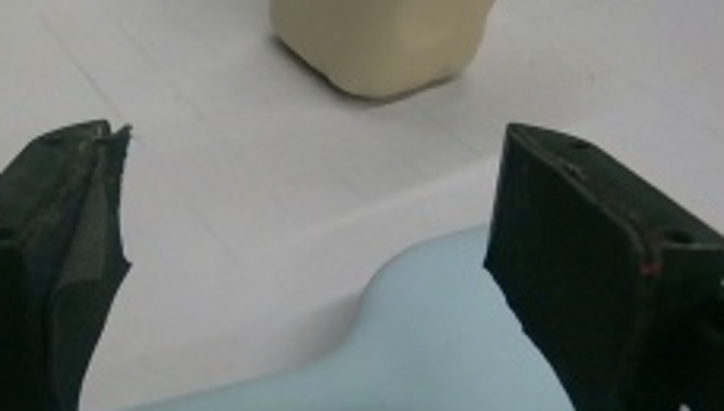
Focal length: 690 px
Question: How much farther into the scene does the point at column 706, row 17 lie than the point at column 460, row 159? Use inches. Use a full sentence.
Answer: Behind the point at column 460, row 159, at a greater camera distance, sits the point at column 706, row 17, by 6.0 inches.

